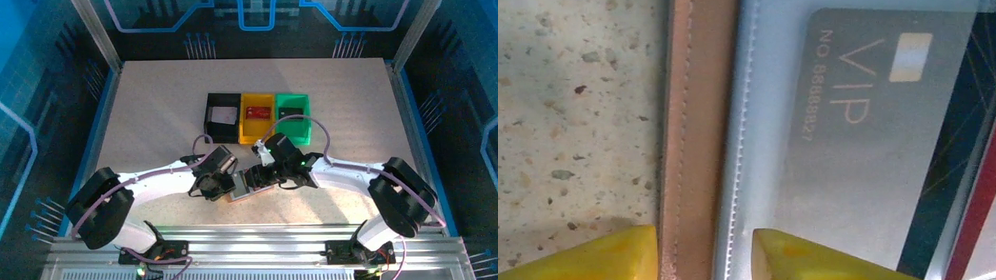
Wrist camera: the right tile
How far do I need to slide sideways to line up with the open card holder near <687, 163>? left 0.4 cm
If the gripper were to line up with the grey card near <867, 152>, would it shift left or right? right
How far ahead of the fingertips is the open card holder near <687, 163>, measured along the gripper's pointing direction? approximately 0.7 cm
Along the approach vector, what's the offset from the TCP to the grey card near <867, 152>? approximately 1.5 cm
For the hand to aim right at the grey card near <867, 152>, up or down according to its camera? up
